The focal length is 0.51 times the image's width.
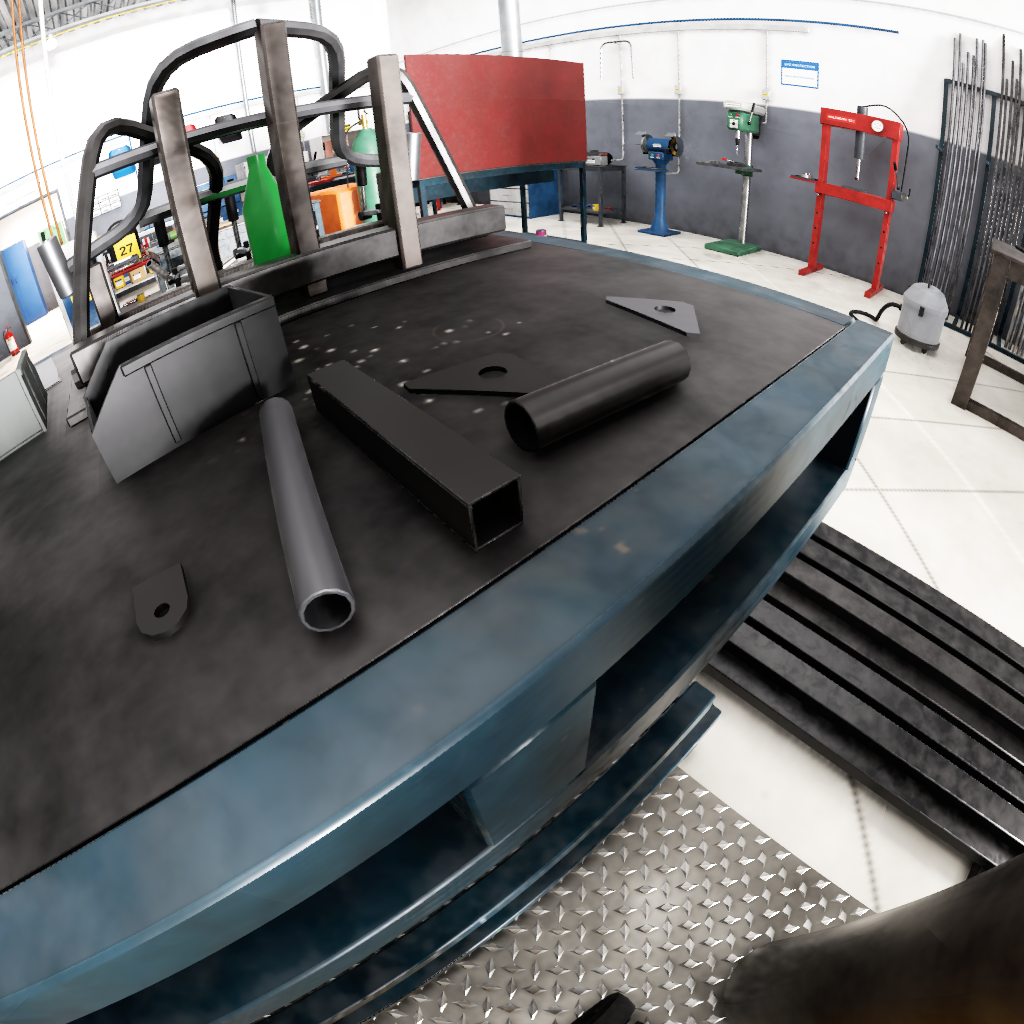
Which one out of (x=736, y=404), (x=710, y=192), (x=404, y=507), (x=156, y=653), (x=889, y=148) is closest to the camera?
(x=156, y=653)

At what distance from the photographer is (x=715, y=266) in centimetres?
404.7

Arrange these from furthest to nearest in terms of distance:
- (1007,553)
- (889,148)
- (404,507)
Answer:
(889,148), (1007,553), (404,507)

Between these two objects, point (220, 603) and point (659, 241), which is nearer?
point (220, 603)

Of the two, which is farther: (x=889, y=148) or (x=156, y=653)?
(x=889, y=148)

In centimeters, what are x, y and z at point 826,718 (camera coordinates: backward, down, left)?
(-97.4, 46.4, -70.6)

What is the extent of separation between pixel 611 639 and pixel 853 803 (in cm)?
115.1

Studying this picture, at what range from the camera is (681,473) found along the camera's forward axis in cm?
28.1

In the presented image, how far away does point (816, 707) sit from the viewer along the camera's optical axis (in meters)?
0.99

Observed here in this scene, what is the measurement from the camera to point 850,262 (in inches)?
158.13

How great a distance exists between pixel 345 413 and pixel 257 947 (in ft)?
1.15

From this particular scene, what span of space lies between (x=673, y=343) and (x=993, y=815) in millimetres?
1259

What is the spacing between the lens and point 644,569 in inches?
9.05

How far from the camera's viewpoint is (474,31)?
5515 mm

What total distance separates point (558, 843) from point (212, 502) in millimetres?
521

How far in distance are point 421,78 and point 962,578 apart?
12.220ft

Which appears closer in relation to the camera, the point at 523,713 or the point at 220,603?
the point at 523,713

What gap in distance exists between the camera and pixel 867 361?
395 millimetres

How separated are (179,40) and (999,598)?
10.68 metres

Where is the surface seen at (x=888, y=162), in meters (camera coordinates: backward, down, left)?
(-3.152, -3.167, -3.412)

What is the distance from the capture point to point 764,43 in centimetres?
325.9

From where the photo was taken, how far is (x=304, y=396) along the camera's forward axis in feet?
1.27

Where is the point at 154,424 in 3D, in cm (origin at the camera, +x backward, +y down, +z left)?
(-32.6, -6.5, 26.6)
